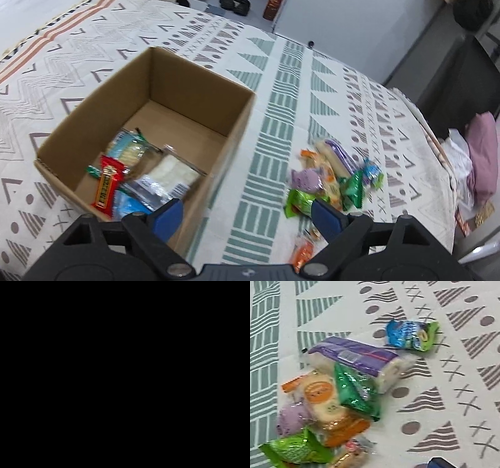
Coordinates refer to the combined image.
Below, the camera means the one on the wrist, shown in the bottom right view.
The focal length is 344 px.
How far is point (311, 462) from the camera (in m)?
0.315
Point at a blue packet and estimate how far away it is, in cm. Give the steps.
Pixel: (411, 335)
Opposite edges: (385, 335), (438, 336)
Apparent span = sqrt((438 - 385)**2 + (336 - 335)**2) = 53 px
Actual span ~ 5.9 cm
Distance = focal length * actual span / apparent span = 344 * 5.9 / 53 = 38.3 cm
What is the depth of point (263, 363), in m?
0.439
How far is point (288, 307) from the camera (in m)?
0.503
